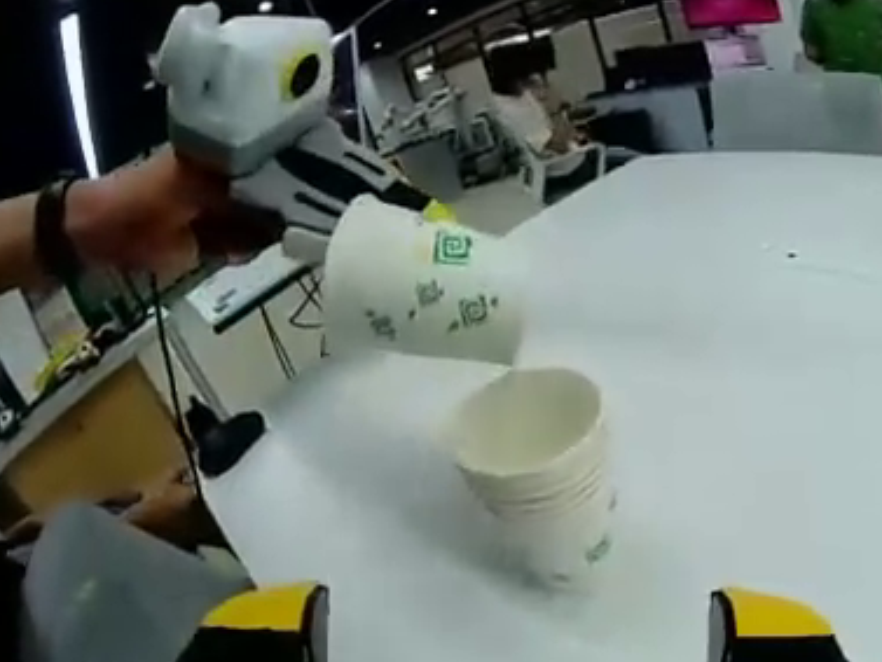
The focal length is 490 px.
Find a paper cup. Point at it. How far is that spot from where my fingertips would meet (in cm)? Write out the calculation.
Where the fingertips would meet: pixel (556, 554), depth: about 12.8 cm
Paper cup: pixel (415, 286), depth: about 19.5 cm
Forward = object depth - fingertip depth = 19.5 - 12.8 = 6.7 cm
Right of the fingertips: about -5.2 cm
Down from the fingertips: about -8.3 cm
Distance = sqrt(forward^2 + right^2 + down^2) = sqrt(6.7^2 + (-5.2)^2 + (-8.3)^2) = 11.9 cm
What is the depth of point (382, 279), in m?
0.193
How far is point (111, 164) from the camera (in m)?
3.526
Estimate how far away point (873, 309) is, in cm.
38.6
